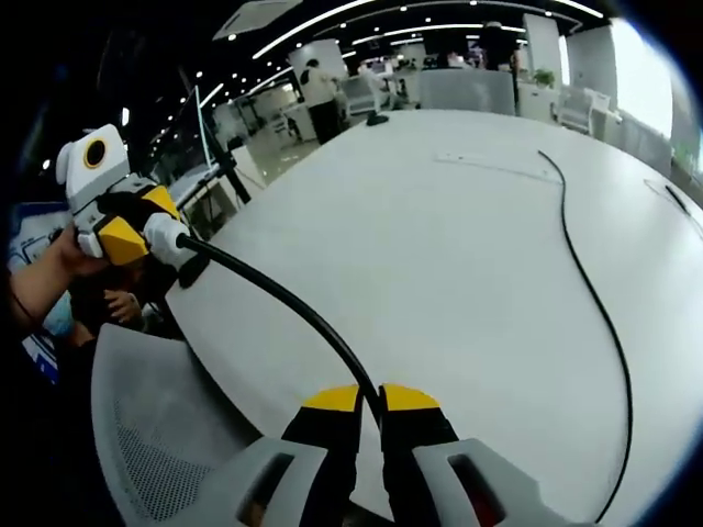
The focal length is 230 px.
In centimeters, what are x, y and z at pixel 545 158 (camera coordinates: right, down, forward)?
(45.8, -28.5, 39.1)

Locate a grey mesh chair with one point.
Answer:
(155, 440)

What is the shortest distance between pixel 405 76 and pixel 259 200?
5.495m

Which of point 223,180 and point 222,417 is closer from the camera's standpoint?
point 222,417

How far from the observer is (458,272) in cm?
26.2

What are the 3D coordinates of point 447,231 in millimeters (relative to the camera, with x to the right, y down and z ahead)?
(122, -59, 313)

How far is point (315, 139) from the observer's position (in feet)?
11.784

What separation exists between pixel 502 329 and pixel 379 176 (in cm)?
39.6

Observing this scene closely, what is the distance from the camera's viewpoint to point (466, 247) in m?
0.284

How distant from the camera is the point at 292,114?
11.073 ft

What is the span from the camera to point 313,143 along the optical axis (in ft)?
11.609

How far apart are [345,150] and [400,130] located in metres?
0.220

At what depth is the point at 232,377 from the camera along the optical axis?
244 millimetres

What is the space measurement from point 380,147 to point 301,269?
1.511ft

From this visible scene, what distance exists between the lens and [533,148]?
1.425ft

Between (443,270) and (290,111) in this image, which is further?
(290,111)

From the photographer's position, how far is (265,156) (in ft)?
12.749

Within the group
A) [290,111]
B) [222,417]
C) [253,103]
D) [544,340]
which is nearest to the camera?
[544,340]
